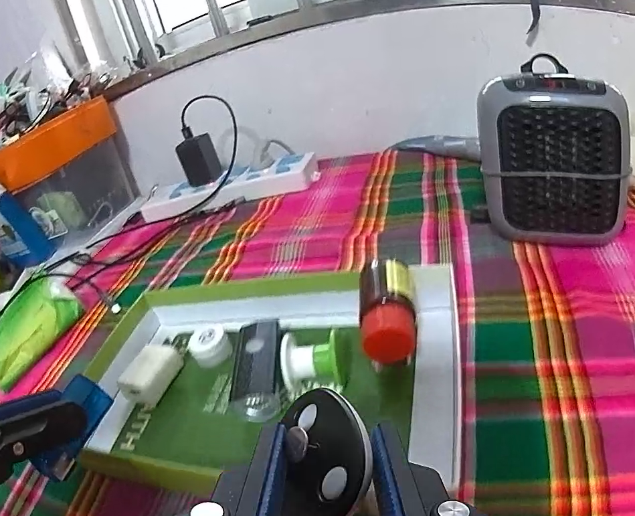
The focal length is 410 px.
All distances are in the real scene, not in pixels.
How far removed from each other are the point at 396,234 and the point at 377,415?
18.3 centimetres

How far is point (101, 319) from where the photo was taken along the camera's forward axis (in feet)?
1.22

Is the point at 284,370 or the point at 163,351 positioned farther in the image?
the point at 163,351

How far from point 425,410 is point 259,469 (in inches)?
5.32

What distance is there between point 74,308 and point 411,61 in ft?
1.64

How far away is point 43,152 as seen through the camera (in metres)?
0.52

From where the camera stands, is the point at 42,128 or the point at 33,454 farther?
the point at 42,128

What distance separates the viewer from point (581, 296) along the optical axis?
9.24 inches

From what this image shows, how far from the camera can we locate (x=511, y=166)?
26.8cm

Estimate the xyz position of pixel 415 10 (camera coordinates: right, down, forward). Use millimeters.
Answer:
(121, -326, 454)

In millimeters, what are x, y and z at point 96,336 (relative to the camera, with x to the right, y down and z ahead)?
(-212, 68, 348)

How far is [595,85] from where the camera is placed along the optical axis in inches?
8.66

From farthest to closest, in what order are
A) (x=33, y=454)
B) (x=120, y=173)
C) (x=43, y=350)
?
(x=120, y=173)
(x=43, y=350)
(x=33, y=454)

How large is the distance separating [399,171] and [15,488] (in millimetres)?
504

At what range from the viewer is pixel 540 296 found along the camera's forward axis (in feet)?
0.81

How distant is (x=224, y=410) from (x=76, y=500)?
12.0 centimetres

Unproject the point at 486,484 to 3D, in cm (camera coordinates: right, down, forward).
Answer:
(7.7, 9.9, 15.4)

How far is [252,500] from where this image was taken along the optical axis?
74mm

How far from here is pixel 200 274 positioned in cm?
37.7

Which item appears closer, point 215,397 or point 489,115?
point 215,397

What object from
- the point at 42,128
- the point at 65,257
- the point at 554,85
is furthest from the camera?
the point at 65,257

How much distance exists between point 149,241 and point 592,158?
1.592ft

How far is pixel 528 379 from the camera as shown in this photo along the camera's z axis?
0.643ft
